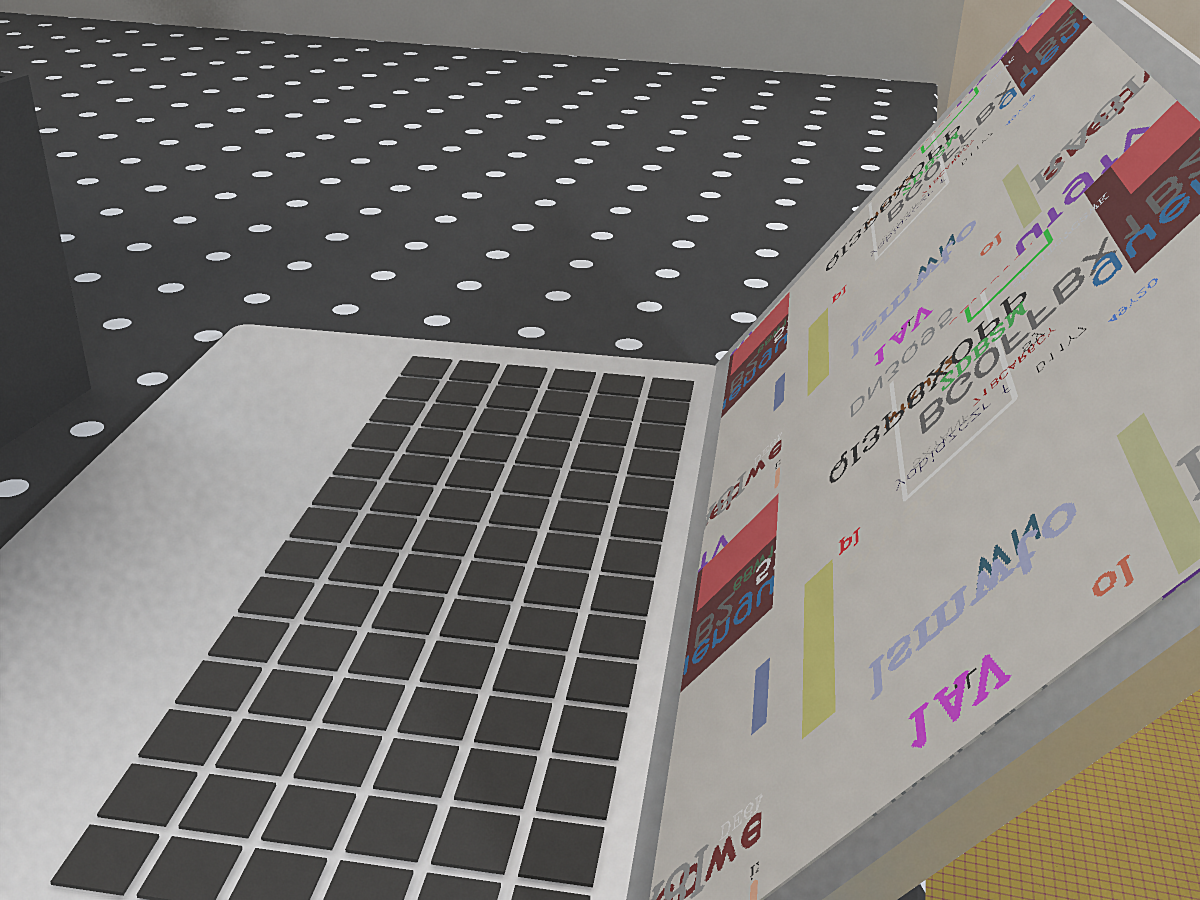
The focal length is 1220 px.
[request] Relative to the camera, is the laptop at (655, 558) nearer than the surface at (843, 183)?
[reply] Yes.
[request] Compute the depth of the surface at (56, 483) in camera coordinates. (Unit: millimetres)
[reply] 416 millimetres.
[request] Could you tell me how far apart the surface at (247, 356) and the laptop at (655, 558) really are in millimetres?
[reply] 205 millimetres.
[request] When you look at this picture and think about how far things are from the camera, which would you say is nearer, the surface at (165, 395) or the surface at (879, 790)?
[reply] The surface at (879, 790).
[request] Is the surface at (427, 376) further back in the scene than the surface at (286, 125)?
[reply] No.
[request] Give me the range from the camera to the surface at (247, 356). (Unit: millimetres)
[reply] 479 millimetres.
